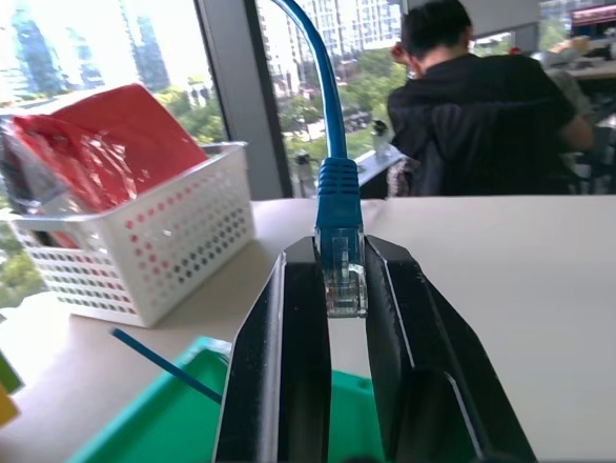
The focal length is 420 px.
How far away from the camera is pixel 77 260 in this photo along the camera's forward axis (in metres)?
0.450

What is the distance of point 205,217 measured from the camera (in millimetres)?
513

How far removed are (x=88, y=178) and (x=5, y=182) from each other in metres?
0.121

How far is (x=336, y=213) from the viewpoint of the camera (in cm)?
10.3

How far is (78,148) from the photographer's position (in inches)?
17.60

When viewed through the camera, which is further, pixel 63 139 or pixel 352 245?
pixel 63 139

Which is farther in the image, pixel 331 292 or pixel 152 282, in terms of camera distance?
pixel 152 282

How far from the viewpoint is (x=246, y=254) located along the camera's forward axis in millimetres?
579

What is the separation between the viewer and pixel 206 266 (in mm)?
527

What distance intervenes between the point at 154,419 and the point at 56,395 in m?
0.200

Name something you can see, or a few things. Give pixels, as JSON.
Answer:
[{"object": "blue cable", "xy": [340, 202]}]

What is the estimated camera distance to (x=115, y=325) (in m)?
0.479

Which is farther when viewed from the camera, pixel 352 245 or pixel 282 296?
pixel 352 245

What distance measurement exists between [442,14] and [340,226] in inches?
50.56

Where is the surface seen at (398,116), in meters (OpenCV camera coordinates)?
(0.256, -0.325, 1.169)

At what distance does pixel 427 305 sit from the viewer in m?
0.069

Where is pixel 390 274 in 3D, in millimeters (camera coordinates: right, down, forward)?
(15, 8, 76)

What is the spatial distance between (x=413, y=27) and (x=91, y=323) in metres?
1.155
